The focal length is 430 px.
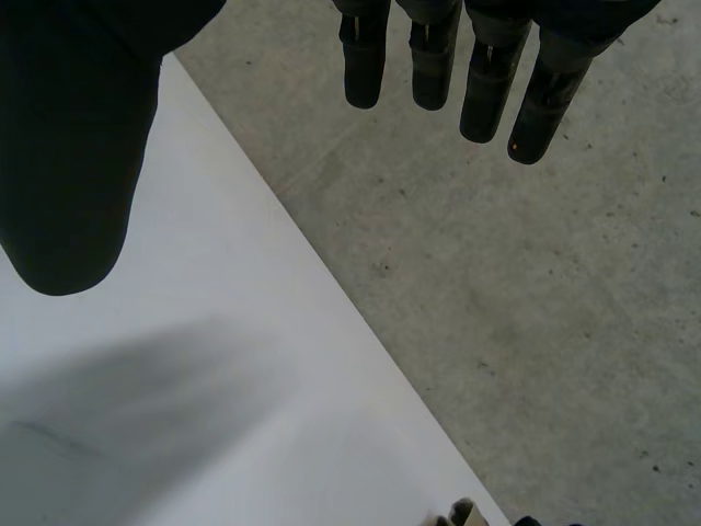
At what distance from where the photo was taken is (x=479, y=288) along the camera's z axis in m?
0.632

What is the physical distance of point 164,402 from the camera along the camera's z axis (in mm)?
260

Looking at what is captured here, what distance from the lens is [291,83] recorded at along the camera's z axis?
2.338 feet

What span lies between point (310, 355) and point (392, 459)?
0.456 ft

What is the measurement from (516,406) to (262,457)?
45.0 cm

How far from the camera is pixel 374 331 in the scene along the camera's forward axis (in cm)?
68.0

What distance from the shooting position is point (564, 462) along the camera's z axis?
60.2cm

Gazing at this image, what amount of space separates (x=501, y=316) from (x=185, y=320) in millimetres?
458

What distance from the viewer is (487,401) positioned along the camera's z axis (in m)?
0.631

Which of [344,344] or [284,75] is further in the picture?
[284,75]

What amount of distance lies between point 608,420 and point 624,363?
0.082 metres

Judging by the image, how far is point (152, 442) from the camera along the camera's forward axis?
23.5cm

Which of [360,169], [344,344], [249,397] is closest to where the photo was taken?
[249,397]

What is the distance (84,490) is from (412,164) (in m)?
0.569

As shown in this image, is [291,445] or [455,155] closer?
[291,445]

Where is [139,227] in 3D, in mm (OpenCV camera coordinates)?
(-170, -26, 352)

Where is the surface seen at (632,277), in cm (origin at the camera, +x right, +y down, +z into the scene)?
(38.1, 2.4, 57.1)

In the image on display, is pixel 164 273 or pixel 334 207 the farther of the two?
pixel 334 207

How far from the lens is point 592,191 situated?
1.913 feet

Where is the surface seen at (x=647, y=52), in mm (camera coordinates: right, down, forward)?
(394, -271, 559)

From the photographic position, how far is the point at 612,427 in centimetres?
58.3

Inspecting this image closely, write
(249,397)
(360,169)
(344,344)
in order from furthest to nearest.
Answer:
(360,169)
(344,344)
(249,397)

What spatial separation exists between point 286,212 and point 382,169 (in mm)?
173
